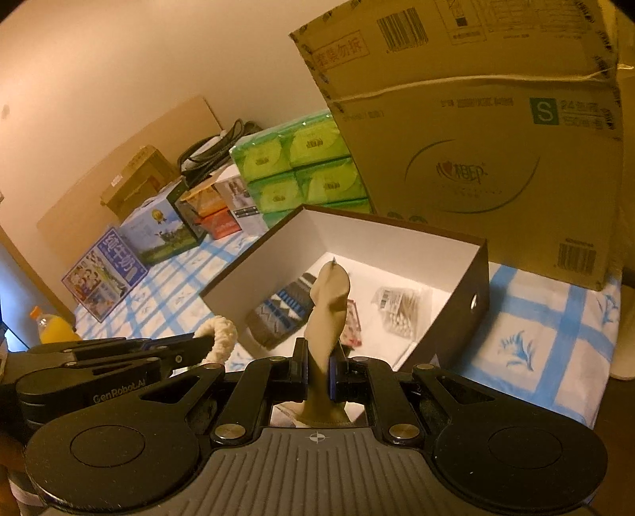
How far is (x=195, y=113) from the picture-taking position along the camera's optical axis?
64.43 inches

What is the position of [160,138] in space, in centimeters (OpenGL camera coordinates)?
(-96.5, 84.7, -153.7)

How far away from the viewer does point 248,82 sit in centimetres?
127.7

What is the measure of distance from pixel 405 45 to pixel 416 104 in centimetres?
7.7

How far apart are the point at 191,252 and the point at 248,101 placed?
980mm

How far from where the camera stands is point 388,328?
0.40m

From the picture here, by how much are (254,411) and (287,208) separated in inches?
23.27

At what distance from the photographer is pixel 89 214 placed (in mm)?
1357

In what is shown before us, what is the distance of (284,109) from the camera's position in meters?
1.29

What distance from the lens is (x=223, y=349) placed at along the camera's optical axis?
0.19 metres

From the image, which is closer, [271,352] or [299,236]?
[271,352]

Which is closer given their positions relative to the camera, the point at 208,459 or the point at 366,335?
the point at 208,459

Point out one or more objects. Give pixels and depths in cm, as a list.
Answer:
- beige sock (330, 314): 13.1 cm

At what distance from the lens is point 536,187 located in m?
0.26

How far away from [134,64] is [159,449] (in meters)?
2.15

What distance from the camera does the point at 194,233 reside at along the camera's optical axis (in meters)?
0.93

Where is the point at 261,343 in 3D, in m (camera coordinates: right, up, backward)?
(-0.086, -0.111, -0.462)

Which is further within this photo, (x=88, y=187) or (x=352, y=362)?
(x=88, y=187)
